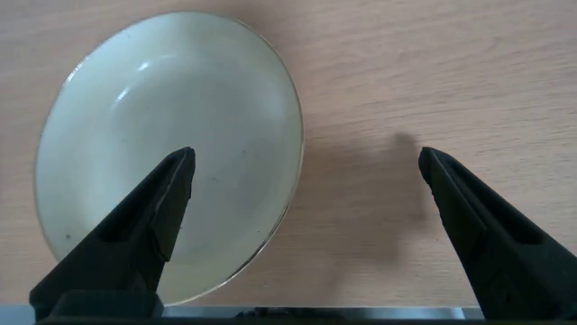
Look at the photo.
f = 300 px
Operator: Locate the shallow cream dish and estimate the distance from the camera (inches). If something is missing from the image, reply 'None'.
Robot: [180, 117], 7.0 in
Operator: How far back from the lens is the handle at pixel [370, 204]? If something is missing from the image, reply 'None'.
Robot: None
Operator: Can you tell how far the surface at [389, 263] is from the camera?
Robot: 5.3 in
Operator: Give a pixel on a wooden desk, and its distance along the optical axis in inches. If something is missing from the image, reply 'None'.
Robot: [469, 73], 5.5 in
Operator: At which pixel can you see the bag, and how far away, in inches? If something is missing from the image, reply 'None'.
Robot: None
